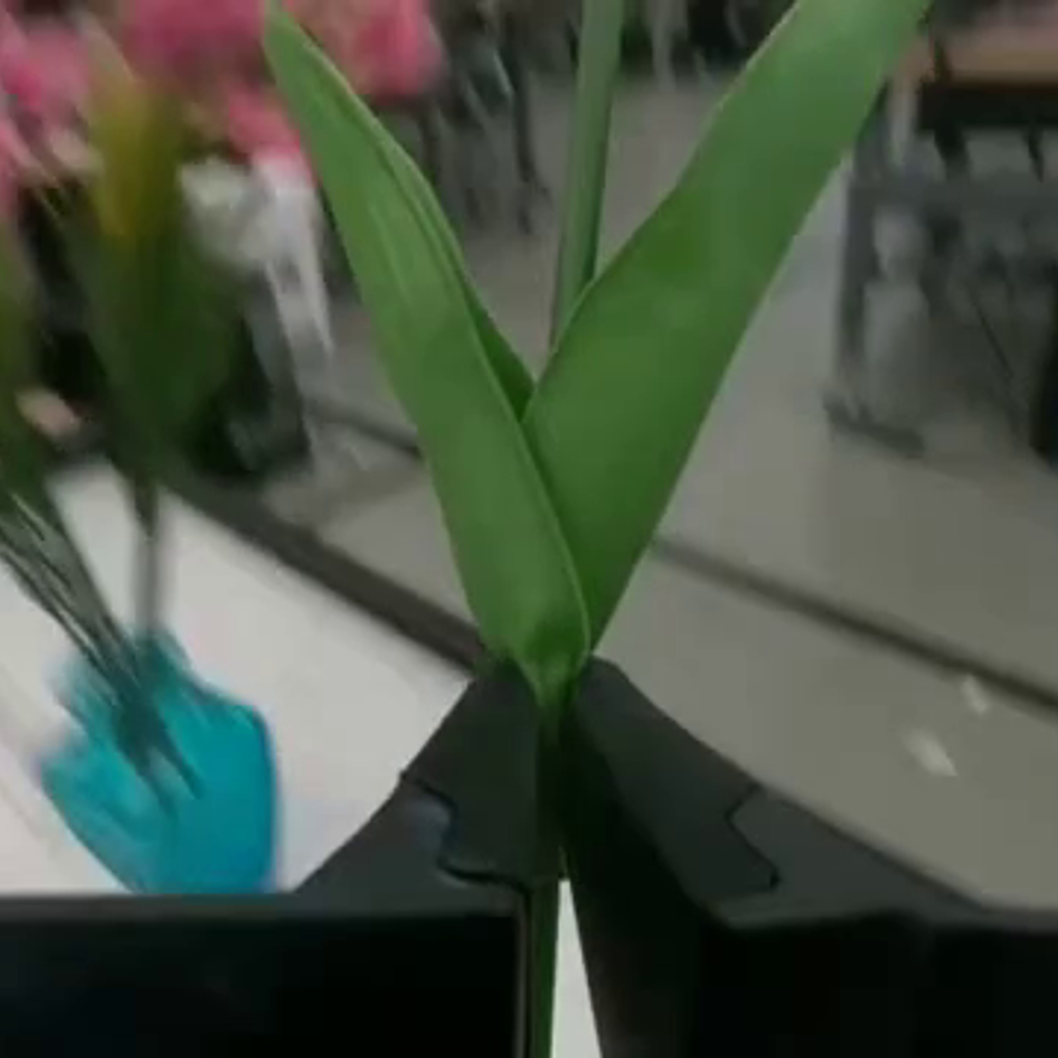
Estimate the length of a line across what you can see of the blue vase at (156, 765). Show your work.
True span ≈ 8.6 cm
Opposite edges: (42, 765), (271, 765)
Apparent span = 271 − 42 = 229 px
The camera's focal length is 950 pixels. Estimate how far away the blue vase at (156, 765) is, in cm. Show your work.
Distance = focal length × true span ÷ apparent span = 950 × 8.6 ÷ 229 = 35.7 cm
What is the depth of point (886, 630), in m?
1.751
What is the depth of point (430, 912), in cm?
3.5
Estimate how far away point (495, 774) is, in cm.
7.5
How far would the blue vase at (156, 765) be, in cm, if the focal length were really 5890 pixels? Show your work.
Distance = focal length × true span ÷ apparent span = 5890 × 8.6 ÷ 229 = 221.2 cm
